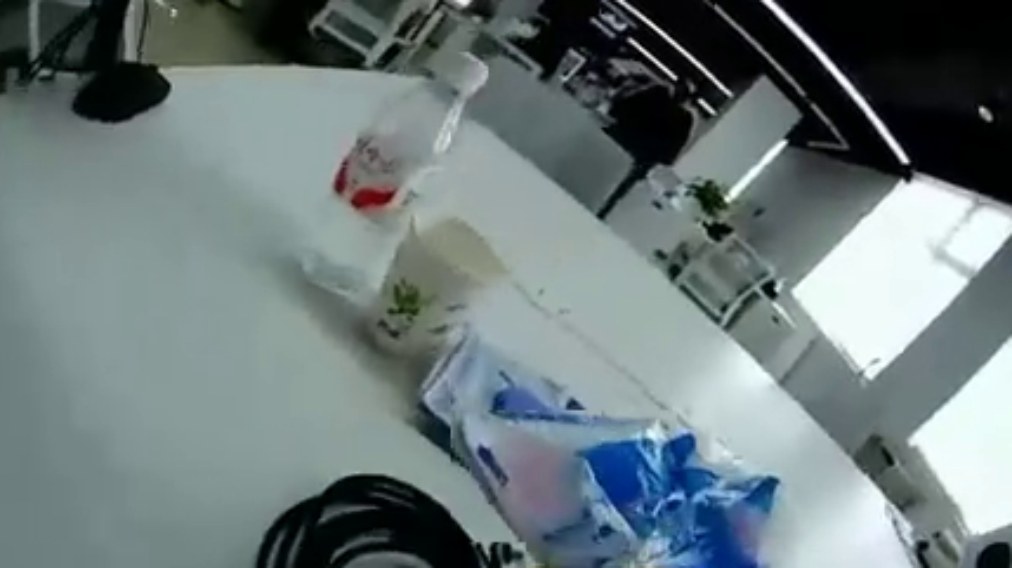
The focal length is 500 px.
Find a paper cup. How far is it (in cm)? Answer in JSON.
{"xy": [430, 312], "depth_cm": 29.2}
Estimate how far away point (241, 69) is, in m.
0.419
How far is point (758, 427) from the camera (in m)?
0.805
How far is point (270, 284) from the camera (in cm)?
27.1
